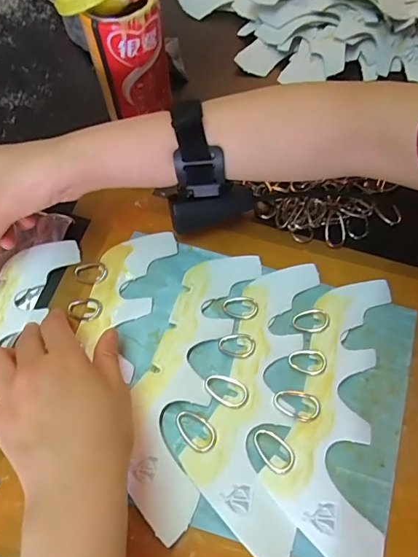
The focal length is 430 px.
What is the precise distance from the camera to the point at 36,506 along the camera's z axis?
0.724ft

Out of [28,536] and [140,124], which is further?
[140,124]

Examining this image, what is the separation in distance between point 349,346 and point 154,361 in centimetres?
15.5

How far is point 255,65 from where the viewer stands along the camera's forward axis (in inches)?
18.89

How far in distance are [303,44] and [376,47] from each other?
7.9cm

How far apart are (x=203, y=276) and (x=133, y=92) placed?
0.181m

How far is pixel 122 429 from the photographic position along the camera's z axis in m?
0.257

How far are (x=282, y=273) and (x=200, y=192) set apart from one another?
3.80 inches

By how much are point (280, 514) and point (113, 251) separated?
9.62 inches

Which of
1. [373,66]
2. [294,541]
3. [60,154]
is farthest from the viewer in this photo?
[373,66]

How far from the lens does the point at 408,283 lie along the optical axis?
36.3 centimetres

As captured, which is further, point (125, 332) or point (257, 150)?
point (125, 332)

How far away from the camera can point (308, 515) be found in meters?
0.283

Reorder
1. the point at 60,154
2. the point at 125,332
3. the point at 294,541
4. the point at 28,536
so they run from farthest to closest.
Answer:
the point at 125,332 → the point at 60,154 → the point at 294,541 → the point at 28,536

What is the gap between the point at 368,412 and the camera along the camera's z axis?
316 mm

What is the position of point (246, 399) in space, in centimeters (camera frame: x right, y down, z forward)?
(2.8, 9.1, 31.7)

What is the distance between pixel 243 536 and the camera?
27.9cm

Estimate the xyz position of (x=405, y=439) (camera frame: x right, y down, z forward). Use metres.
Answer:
(0.146, 0.119, 0.307)

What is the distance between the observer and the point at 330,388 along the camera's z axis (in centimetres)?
31.7

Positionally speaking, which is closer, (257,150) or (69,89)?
(257,150)

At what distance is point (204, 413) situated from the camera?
32.0 centimetres

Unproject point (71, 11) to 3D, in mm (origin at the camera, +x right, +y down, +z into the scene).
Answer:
(-105, -204, 341)

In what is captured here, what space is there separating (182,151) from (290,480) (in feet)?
0.795
